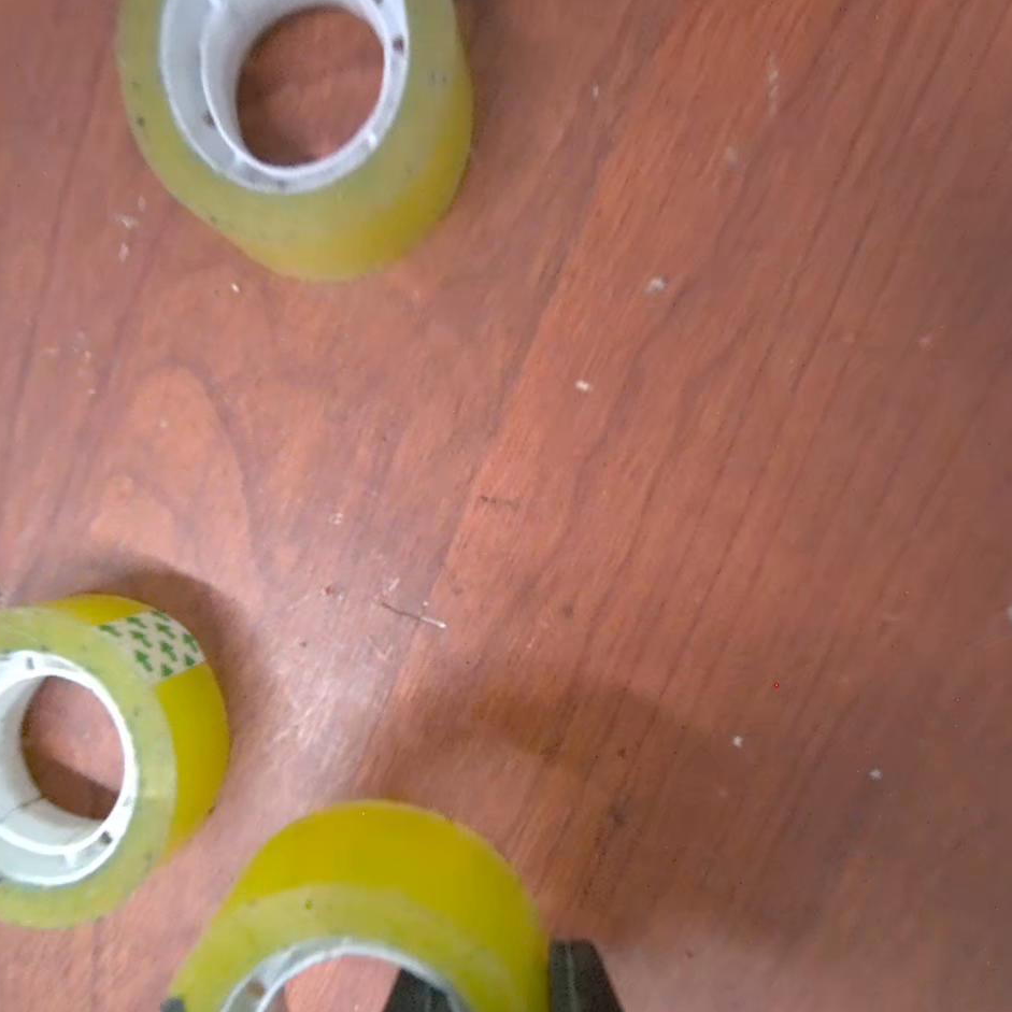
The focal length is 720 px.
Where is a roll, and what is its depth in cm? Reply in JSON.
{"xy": [47, 867], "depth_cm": 11.6}
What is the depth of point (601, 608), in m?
0.118
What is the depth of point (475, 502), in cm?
11.8
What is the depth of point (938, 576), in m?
0.113
